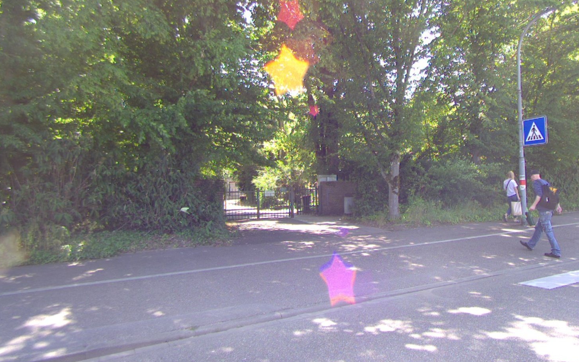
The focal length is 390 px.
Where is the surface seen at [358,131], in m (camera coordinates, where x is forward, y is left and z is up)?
(12.65, -2.29, 1.58)

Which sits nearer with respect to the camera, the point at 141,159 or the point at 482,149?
the point at 141,159

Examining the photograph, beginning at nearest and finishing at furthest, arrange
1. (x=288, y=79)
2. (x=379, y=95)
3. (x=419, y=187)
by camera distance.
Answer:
(x=288, y=79)
(x=379, y=95)
(x=419, y=187)

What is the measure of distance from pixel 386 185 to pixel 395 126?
2.18 m

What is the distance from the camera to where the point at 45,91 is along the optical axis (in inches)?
365

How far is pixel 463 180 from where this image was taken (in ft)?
42.0

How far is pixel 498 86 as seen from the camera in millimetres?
14178

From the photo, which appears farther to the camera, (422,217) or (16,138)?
(422,217)

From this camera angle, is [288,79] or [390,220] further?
[390,220]

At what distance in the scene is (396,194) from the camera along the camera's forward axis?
14522 mm

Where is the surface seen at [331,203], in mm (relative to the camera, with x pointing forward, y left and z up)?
(18157, -2008, -1032)

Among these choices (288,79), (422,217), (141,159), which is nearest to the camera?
(141,159)

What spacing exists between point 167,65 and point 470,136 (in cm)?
1024

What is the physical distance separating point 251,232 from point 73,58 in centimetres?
559

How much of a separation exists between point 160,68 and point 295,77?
11.6ft

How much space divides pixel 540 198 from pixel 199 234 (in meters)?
7.42

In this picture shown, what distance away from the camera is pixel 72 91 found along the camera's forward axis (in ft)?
28.6

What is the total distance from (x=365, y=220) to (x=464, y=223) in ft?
10.0

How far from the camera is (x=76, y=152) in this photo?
29.9ft

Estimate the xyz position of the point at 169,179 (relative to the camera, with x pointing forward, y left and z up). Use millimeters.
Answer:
(9475, 2777, 50)

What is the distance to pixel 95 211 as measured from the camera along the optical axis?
992cm

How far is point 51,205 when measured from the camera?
8.82 meters

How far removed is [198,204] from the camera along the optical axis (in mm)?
10768
